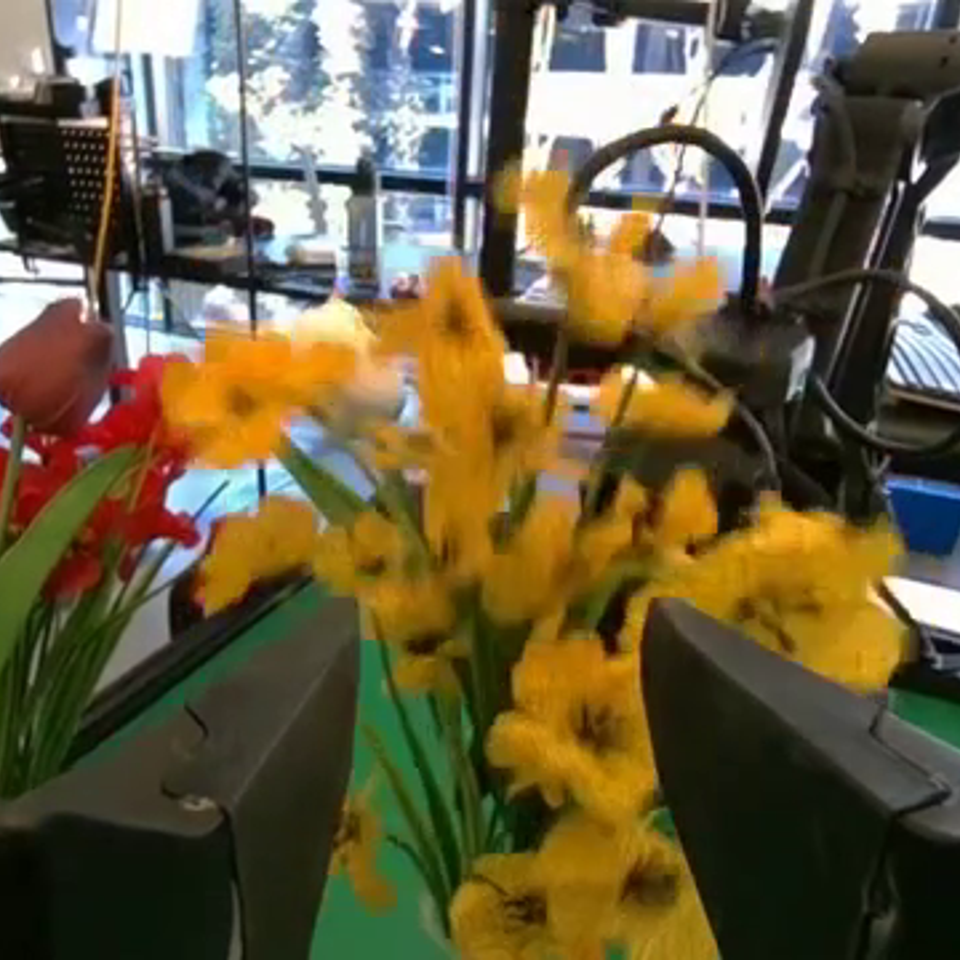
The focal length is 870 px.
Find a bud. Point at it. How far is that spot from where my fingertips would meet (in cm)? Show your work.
Where the fingertips would meet: pixel (506, 638), depth ≈ 11.0 cm
Bud: pixel (46, 361), depth ≈ 28.3 cm
Forward = object depth − fingertip depth = 28.3 − 11.0 = 17.3 cm
Right of the fingertips ≈ -13.5 cm
Down from the fingertips ≈ -6.1 cm
Straight-line distance = √(forward² + right² + down²) = √(17.3² + (-13.5)² + (-6.1)²) = 22.8 cm
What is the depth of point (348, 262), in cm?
221.1
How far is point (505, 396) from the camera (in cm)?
15.8
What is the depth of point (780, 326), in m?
0.361
